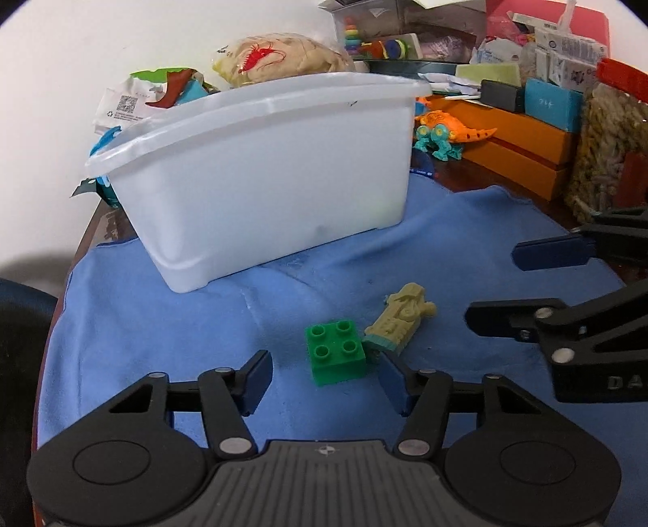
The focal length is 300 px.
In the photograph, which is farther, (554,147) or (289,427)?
(554,147)

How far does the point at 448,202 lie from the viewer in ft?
0.906

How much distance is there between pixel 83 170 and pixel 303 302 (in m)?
0.683

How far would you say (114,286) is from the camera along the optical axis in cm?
25.5

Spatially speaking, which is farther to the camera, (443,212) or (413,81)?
(443,212)

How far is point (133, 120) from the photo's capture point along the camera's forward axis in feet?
1.075

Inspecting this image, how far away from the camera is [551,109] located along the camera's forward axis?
257mm

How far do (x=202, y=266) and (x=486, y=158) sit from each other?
0.421 metres

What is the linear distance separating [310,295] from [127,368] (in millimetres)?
150

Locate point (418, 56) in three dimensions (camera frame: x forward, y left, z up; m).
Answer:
(0.443, -0.186, 0.456)

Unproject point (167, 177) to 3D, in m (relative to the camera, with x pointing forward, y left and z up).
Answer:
(0.170, 0.103, 0.072)

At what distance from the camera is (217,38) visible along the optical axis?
468 millimetres

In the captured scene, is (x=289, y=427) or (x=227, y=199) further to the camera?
(x=227, y=199)

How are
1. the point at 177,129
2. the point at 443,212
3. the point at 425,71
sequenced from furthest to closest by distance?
the point at 425,71 > the point at 443,212 > the point at 177,129

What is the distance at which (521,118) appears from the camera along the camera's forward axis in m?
0.294

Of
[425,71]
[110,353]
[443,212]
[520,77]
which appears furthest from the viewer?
[425,71]

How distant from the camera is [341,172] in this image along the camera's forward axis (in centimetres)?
22.1

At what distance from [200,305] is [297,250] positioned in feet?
0.311

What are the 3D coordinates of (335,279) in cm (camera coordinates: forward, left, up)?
(23.3, -0.9, 0.7)

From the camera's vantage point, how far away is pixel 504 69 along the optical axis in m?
0.336

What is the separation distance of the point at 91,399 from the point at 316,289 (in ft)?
0.642

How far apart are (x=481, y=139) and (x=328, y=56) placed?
1.049 ft

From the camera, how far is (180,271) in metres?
0.224
